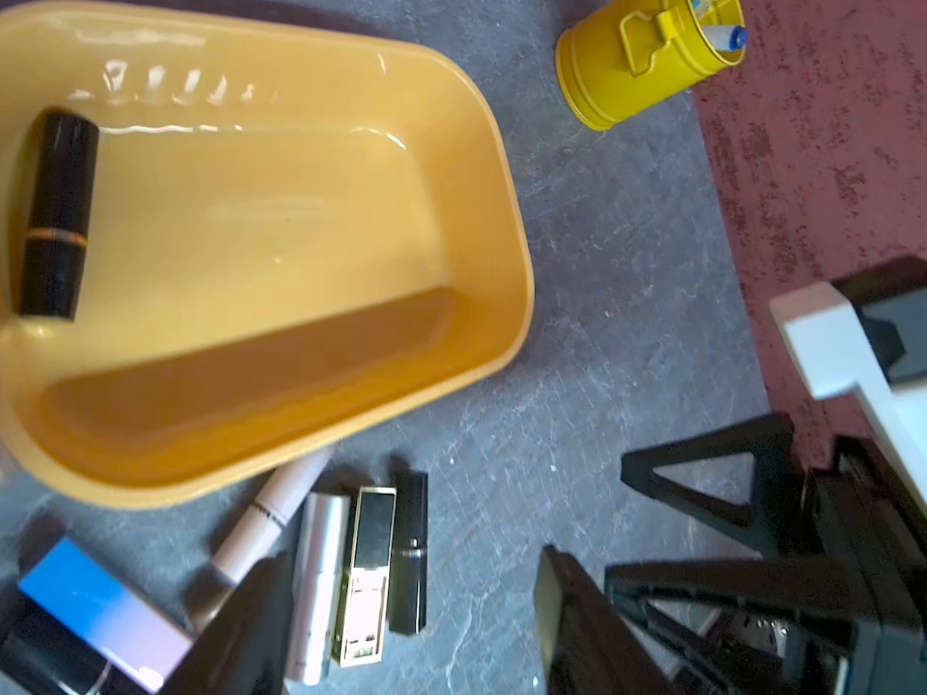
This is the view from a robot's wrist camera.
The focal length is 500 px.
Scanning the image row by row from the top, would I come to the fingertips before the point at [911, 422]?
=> No.
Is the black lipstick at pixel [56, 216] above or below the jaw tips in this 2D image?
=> Above.
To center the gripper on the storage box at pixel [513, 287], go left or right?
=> right
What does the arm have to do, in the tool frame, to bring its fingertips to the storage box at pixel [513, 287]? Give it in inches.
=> right by 2.3; down by 1.5; forward by 7.8
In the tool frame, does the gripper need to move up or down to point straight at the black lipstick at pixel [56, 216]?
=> up
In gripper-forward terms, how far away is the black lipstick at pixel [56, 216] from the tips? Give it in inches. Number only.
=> 5.0
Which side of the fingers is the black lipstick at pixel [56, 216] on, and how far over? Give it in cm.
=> left by 14.0
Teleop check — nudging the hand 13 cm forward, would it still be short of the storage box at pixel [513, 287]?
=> Yes.
